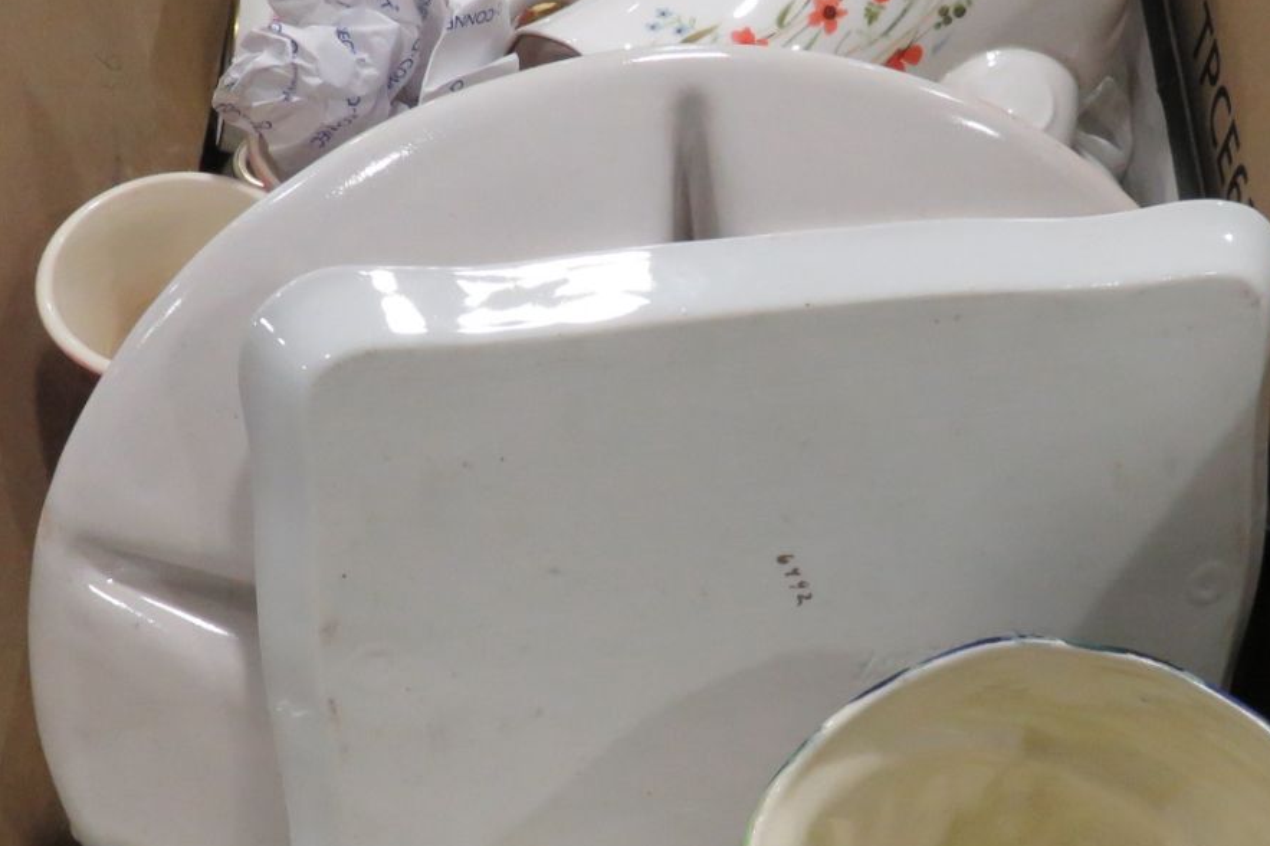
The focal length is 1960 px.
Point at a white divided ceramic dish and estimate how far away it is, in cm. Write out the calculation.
Position in the image: (423, 200)
Endpoints: (33, 681), (837, 59)
Span in pixels = sqrt((837 - 33)**2 + (681 - 59)**2) = 1017 px
True span ~ 20.6 cm
Distance = focal length * true span / span in pixels = 1960 * 20.6 / 1017 = 39.7 cm
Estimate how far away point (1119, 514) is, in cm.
38.1
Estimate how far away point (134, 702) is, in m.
0.412
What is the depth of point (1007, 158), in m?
0.402
